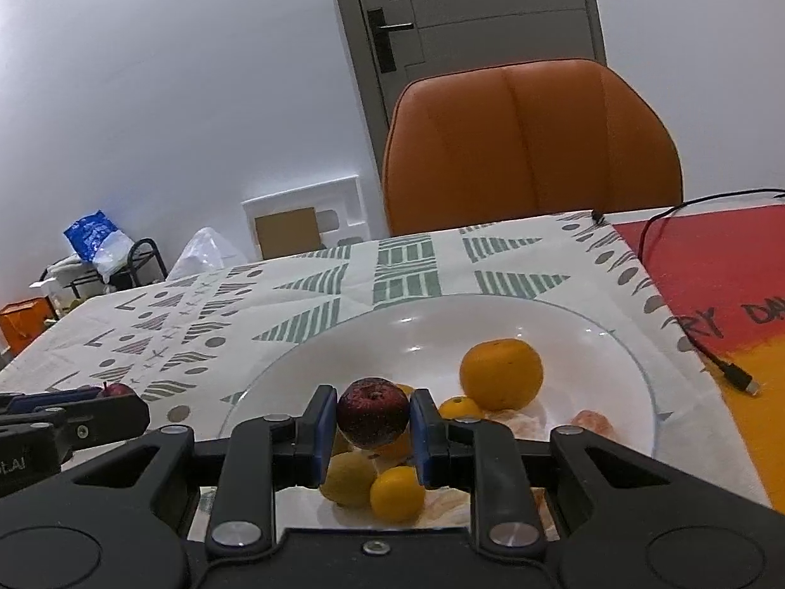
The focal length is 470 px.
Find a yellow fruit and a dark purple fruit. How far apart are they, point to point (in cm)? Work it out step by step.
Yellow fruit: pixel (498, 373), depth ≈ 22.3 cm
Dark purple fruit: pixel (371, 413), depth ≈ 12.2 cm
Gap in the image plane ≈ 6.1 cm
Depth gap = 22.3 − 12.2 = 10.1 cm
Straight-line distance = √(gap in the image plane² + depth gap²) = √(6.1² + 10.1²) = 11.8 cm
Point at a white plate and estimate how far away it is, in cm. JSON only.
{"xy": [417, 342], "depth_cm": 28.4}
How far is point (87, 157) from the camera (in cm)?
174.6
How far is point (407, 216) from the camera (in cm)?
66.0
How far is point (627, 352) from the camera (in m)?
0.204
